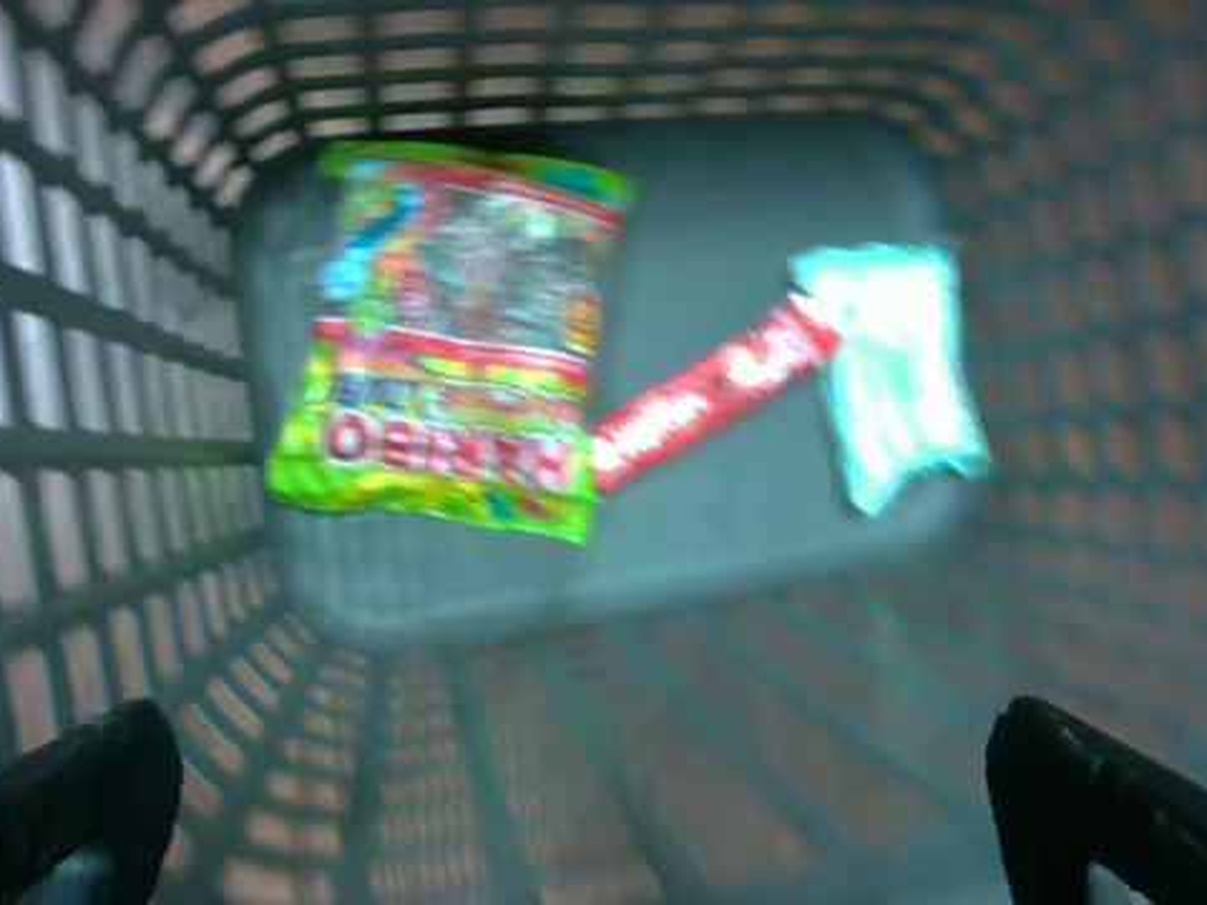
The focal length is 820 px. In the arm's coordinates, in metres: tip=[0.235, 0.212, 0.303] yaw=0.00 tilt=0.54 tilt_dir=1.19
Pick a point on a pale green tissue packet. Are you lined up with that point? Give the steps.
Pale green tissue packet: pixel (906, 426)
Spot straight below the gripper: (449, 551)
Offset right in the image ≈ 0.224 m
Offset up in the image ≈ 0.063 m
Image right, in the arm's axes = (cos(yaw), sin(yaw)) = (cos(0.00), sin(0.00)) = (1.000, 0.000)
Image up, in the arm's axes = (-sin(yaw), cos(yaw)) = (0.000, 1.000)
Move = offset right × image right + offset up × image up = 0.224 × (1.000, 0.000) + 0.063 × (0.000, 1.000) = (0.224, 0.063) m
New position = tip + move = (0.235, 0.212) + (0.224, 0.063) = (0.459, 0.275) m
Distance to move = √(0.224² + 0.063²) = 0.233 m
Lined up (within 0.02 m)? 0.233 ≥ 0.02, so no
